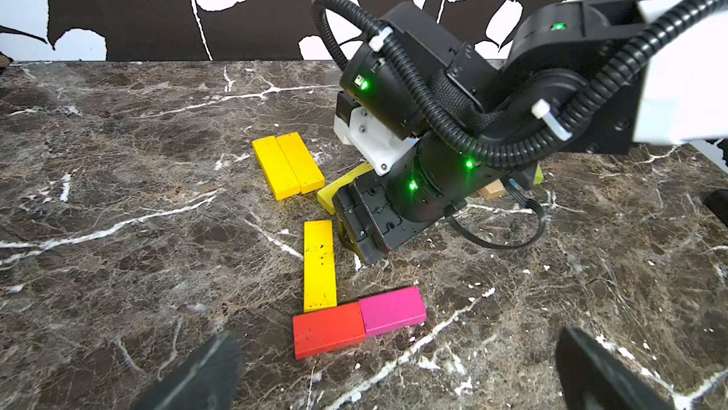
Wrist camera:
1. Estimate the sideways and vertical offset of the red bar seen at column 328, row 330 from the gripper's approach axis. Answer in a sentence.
The alignment correction needed for the red bar seen at column 328, row 330 in the gripper's frame is 5.6 cm left and 16.3 cm down.
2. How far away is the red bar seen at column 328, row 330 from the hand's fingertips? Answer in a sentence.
The red bar seen at column 328, row 330 is located 21.4 cm from the end effector's fingertips.
